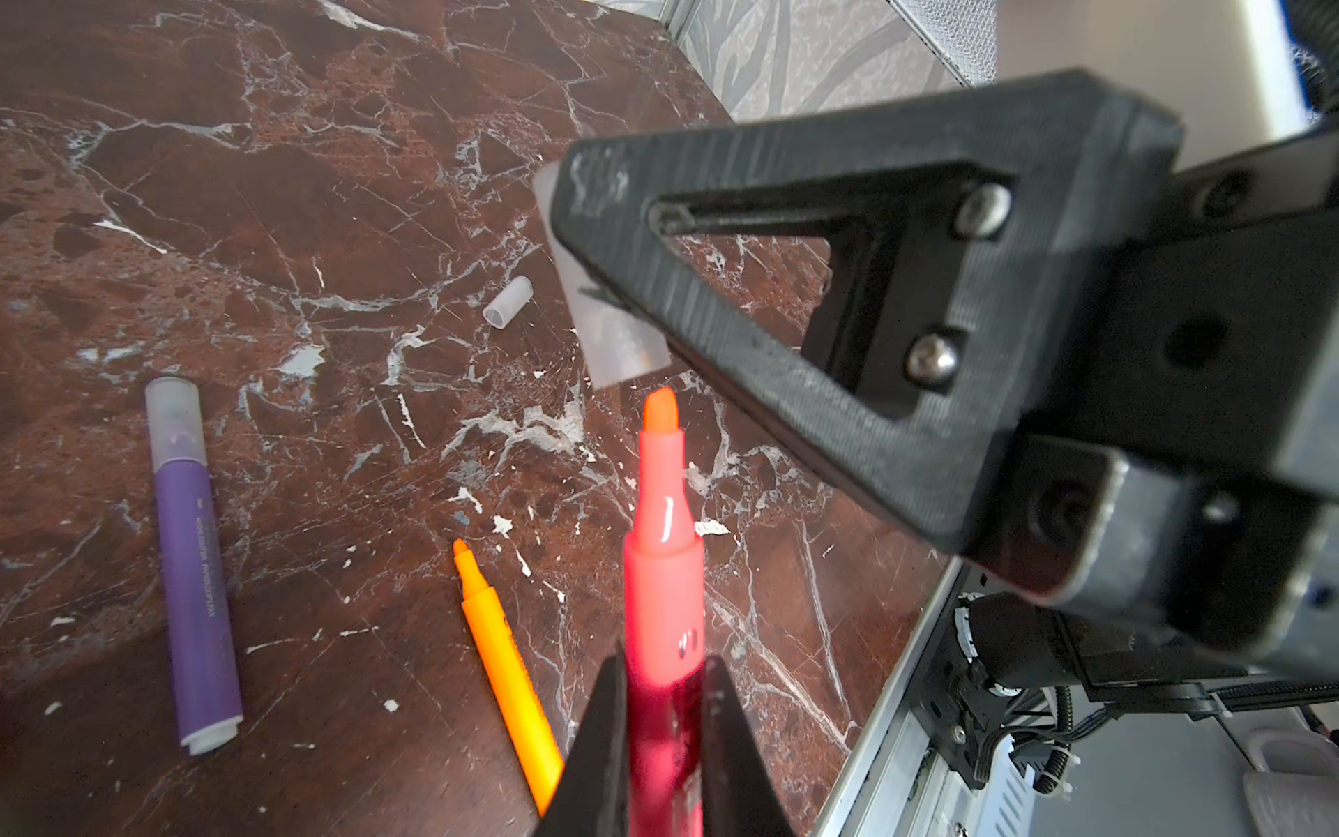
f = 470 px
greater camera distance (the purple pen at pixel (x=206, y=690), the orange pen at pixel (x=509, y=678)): The orange pen.
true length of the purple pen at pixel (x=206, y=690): 13.6 centimeters.
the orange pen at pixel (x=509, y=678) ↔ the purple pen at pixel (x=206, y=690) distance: 10.2 centimeters.
